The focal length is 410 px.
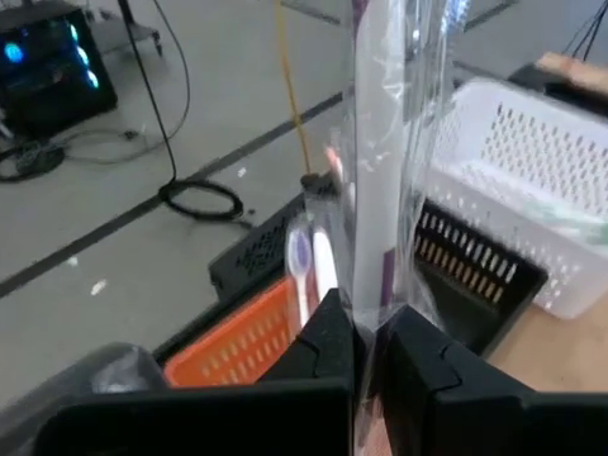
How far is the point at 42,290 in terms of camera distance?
139.6 cm

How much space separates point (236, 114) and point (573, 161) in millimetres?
1913

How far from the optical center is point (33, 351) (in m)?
1.24

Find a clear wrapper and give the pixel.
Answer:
[378,151]

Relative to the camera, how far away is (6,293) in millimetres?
1396

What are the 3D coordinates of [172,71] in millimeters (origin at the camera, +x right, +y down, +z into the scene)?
(-771, -925, 2463)

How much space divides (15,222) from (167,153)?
2.124 feet

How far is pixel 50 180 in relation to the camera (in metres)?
1.81

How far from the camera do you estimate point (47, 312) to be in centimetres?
133.8

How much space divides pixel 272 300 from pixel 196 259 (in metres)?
1.24

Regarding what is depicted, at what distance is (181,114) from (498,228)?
6.835 ft

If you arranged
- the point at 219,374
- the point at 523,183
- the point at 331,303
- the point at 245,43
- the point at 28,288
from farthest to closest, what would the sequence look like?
the point at 245,43 → the point at 28,288 → the point at 523,183 → the point at 219,374 → the point at 331,303

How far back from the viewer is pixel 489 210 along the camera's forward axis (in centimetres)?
28.2

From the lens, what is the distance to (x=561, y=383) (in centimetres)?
26.8

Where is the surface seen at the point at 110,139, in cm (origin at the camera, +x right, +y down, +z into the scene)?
(-91.8, -41.9, 199.6)

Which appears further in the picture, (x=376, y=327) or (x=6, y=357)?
(x=6, y=357)

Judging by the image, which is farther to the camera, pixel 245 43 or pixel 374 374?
pixel 245 43

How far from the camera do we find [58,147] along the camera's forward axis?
1967 mm
